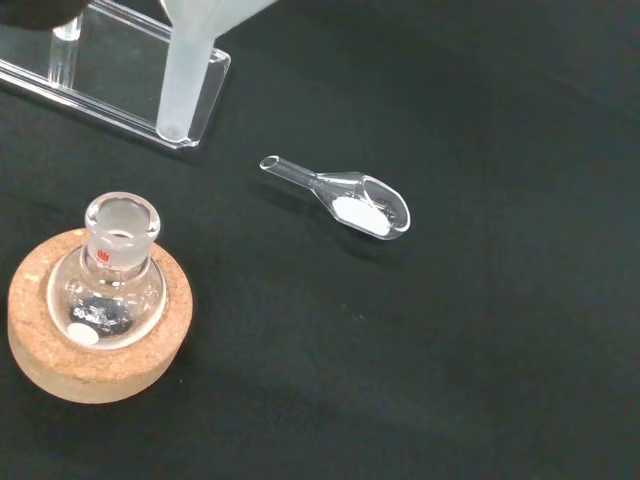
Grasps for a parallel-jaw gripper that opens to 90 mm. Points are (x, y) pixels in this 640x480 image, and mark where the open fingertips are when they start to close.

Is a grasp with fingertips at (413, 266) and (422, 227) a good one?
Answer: No

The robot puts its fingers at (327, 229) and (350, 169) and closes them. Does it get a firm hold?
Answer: Yes

